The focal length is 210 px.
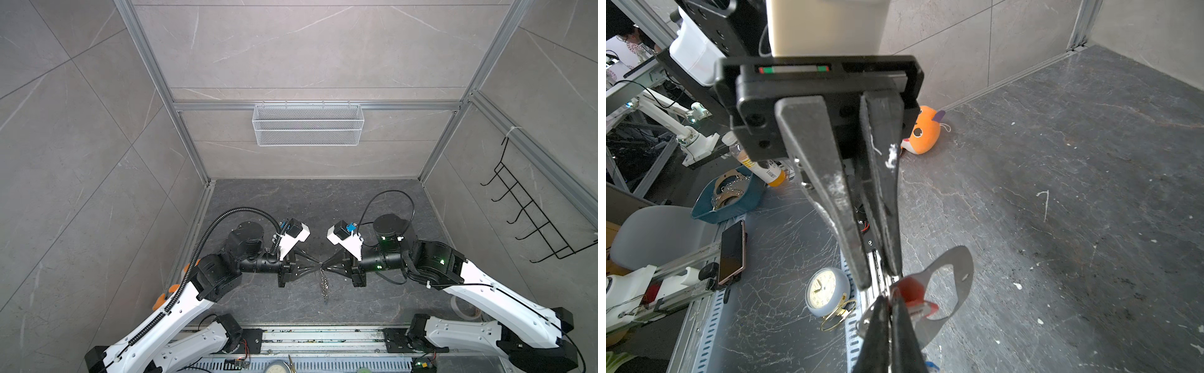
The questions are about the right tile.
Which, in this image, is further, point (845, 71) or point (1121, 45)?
point (1121, 45)

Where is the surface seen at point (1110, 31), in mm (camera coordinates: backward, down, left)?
(-586, -405, -610)

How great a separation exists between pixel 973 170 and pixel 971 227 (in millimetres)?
142

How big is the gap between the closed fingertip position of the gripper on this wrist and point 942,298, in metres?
0.338

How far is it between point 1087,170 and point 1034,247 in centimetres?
19.6

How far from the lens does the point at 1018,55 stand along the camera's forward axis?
0.676 metres

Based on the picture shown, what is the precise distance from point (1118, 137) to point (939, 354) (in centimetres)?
54.3

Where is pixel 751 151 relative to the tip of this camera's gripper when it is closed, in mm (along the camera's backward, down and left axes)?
(-18, -68, 74)

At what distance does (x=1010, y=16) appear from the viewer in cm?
58.9

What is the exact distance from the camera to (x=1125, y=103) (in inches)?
18.75

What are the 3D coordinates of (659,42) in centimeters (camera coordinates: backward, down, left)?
(-45.2, -29.3, 49.8)

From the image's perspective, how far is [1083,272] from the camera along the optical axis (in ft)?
1.118

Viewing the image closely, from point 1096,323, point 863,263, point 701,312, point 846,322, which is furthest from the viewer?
point 701,312

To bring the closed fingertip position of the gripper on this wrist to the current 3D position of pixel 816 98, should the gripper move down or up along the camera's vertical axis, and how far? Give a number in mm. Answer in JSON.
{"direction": "up", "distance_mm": 86}

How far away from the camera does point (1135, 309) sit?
0.989 feet

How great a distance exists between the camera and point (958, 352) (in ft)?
1.109

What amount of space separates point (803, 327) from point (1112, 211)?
0.625 m

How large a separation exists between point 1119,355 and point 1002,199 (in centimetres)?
25.7

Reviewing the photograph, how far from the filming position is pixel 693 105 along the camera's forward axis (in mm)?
917

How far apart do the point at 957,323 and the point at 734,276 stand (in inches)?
21.82

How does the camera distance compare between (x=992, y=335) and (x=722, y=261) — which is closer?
(x=992, y=335)

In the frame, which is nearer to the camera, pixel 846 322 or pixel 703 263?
pixel 846 322

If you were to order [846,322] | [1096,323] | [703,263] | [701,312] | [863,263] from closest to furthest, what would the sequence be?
1. [863,263]
2. [1096,323]
3. [846,322]
4. [701,312]
5. [703,263]

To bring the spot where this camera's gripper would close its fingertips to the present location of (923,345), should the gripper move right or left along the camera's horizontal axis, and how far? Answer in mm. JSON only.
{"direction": "right", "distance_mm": 48}

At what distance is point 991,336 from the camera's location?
335mm

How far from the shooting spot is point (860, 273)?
87mm

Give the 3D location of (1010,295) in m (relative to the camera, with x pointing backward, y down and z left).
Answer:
(-0.356, 0.174, -0.201)
